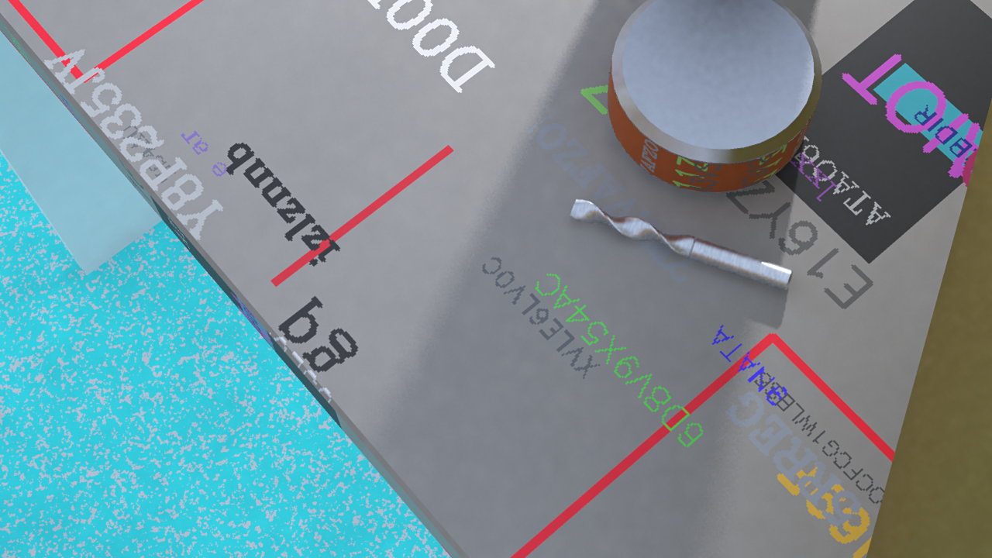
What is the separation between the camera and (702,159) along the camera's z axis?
22.74 inches

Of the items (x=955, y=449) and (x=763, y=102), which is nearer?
(x=955, y=449)

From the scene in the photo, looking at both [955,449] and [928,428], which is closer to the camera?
[955,449]

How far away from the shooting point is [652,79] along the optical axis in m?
0.588

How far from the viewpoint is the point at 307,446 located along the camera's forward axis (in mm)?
1375

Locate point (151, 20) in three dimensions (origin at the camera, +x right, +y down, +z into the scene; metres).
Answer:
(-0.150, -0.113, 0.641)

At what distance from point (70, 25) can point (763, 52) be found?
0.978 ft

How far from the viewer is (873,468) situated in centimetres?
56.2

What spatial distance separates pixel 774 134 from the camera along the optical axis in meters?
0.578

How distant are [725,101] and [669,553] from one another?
0.178 m

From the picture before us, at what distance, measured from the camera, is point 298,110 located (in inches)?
24.55

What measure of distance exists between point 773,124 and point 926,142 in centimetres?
8.0

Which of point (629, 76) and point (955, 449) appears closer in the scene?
point (955, 449)

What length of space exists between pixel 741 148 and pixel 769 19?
61mm

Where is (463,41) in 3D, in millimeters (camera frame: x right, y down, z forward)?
(-14, -103, 636)

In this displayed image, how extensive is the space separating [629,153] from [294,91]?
0.146 metres

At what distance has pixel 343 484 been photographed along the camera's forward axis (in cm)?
136.0

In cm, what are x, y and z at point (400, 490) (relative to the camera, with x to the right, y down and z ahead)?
(-3.7, 8.3, 57.2)

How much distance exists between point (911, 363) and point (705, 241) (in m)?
0.094

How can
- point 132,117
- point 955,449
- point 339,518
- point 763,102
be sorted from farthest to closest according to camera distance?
point 339,518
point 132,117
point 763,102
point 955,449

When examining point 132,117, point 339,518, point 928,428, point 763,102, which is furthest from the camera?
point 339,518

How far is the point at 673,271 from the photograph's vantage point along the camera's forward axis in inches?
23.37

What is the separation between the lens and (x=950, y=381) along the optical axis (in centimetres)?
49.8
